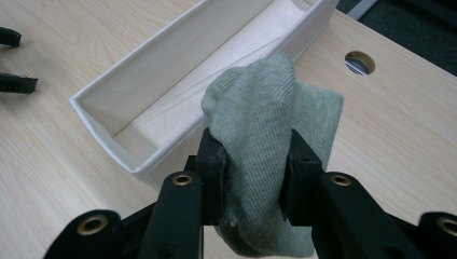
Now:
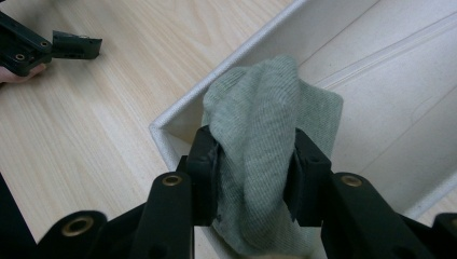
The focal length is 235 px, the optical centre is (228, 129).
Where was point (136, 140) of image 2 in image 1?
[66, 143]
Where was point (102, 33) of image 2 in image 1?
[38, 75]
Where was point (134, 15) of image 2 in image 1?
[64, 62]
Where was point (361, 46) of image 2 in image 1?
[214, 70]
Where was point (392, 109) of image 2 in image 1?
hidden
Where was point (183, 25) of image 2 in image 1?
[102, 66]
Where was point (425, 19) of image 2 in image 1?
[246, 54]
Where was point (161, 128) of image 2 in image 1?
[76, 101]
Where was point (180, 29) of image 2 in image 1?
[100, 68]
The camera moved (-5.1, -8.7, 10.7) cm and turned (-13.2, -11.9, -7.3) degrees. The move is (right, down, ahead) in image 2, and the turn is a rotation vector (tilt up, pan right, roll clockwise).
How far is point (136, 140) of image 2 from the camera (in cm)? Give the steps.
Match in image 1: (66, 143)
Lens distortion: small
Without the rotation = (66, 143) rotated by (13.2, 11.9, 7.3) degrees = (130, 74)
Disparity in y = 74 - 140 = -66 px
Pixels from centre = 74 - 129 = -55 px
Depth = (focal length * move down - pixels from centre * move ahead) / disparity = (235 * (-8.7) - (-55) * 10.7) / (-66) = (-2044.5 - (-588.5)) / (-66) = -1456 / (-66) = 22.1 cm
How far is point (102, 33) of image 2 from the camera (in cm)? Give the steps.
Match in image 1: (38, 75)
Lens distortion: small
Without the rotation = (38, 75) rotated by (13.2, 11.9, 7.3) degrees = (107, 5)
Disparity in y = 5 - 33 = -28 px
Pixels from centre = 5 - 129 = -124 px
Depth = (focal length * move down - pixels from centre * move ahead) / disparity = (235 * (-8.7) - (-124) * 10.7) / (-28) = (-2044.5 - (-1326.8)) / (-28) = -717.7 / (-28) = 25.6 cm
